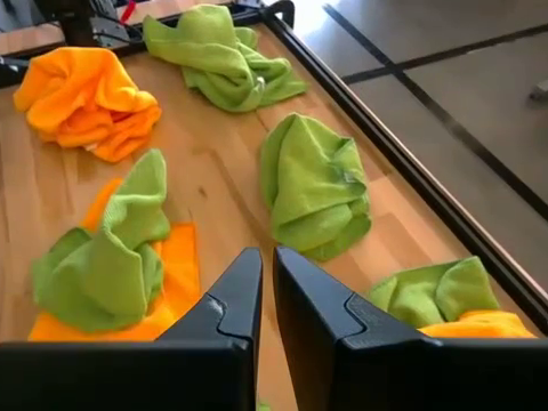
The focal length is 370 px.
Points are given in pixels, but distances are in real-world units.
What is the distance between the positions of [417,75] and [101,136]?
79.27 inches

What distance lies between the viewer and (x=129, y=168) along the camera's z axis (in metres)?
0.531

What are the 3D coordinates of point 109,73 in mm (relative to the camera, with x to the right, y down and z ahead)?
(-247, -198, 531)

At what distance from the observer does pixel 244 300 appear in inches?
2.80

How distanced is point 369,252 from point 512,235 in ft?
4.437

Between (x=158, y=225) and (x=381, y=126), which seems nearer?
(x=158, y=225)

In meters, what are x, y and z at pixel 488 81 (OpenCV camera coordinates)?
(1.169, -0.681, 2.135)

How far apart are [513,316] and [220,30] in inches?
22.46

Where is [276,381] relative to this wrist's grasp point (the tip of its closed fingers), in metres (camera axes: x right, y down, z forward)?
(0.002, 0.165, 0.276)

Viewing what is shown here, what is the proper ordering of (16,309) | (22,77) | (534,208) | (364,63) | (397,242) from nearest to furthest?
1. (16,309)
2. (397,242)
3. (22,77)
4. (534,208)
5. (364,63)

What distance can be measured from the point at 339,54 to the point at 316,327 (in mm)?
2358

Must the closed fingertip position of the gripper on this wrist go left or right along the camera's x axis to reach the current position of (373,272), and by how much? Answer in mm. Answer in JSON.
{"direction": "right", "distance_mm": 121}

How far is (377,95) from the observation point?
2011mm

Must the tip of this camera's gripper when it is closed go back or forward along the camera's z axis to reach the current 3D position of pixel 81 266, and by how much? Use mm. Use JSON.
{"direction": "forward", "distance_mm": 258}

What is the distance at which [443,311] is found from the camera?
16.99 inches

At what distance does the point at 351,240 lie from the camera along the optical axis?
48.0cm

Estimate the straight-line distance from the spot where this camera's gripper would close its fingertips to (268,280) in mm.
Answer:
346

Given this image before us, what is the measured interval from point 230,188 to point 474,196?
1.454 metres

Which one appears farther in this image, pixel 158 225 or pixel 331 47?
pixel 331 47

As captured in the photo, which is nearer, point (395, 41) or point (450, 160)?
point (450, 160)

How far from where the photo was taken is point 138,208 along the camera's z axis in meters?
0.385

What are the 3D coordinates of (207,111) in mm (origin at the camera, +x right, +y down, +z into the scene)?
(-112, -157, 611)

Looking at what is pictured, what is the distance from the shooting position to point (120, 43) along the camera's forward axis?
672 mm

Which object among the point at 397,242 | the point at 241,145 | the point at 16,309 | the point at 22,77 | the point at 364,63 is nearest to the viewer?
the point at 16,309

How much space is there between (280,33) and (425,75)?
1663mm

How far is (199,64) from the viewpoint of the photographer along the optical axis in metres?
0.595

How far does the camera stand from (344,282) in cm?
45.6
